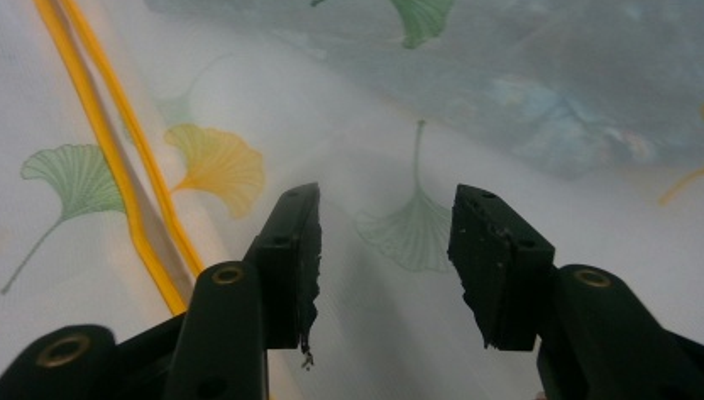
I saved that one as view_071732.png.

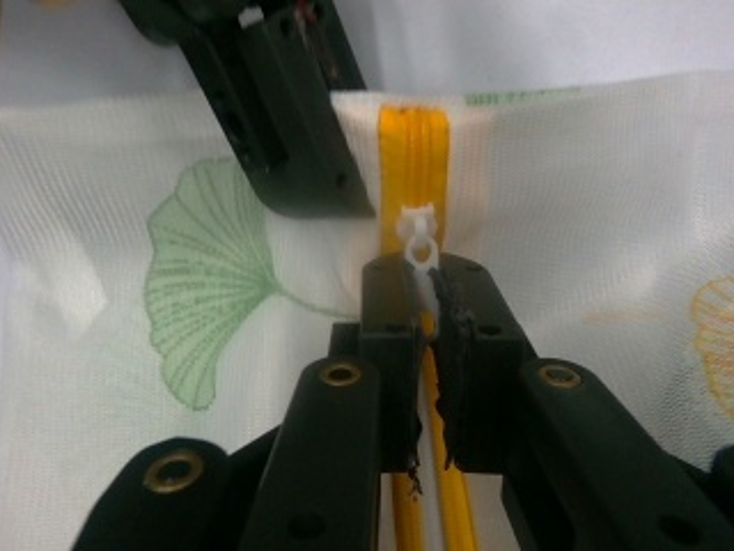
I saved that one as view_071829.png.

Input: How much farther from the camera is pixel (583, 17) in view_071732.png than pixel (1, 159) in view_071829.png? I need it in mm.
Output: 44 millimetres
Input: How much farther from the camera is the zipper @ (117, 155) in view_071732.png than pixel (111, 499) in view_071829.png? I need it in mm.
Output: 100 millimetres
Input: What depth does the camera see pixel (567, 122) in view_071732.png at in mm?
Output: 172 millimetres
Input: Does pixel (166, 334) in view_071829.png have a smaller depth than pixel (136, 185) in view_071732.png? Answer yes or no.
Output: Yes
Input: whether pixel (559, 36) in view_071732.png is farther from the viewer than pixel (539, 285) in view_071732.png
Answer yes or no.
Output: Yes
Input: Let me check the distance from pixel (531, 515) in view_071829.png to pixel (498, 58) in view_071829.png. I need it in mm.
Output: 126 millimetres
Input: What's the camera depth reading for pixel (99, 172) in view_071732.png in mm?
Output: 149 millimetres
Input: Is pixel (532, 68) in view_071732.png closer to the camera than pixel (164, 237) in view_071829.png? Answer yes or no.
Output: No
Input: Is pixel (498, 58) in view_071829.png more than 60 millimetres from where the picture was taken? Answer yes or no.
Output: Yes
